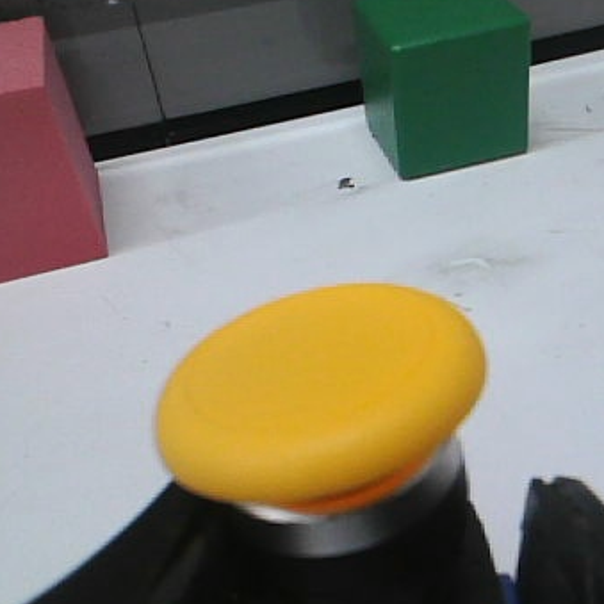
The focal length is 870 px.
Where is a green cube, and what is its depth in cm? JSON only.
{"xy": [442, 47], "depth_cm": 28.0}
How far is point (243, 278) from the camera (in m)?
0.27
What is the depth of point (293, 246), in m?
0.28
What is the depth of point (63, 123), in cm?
26.3
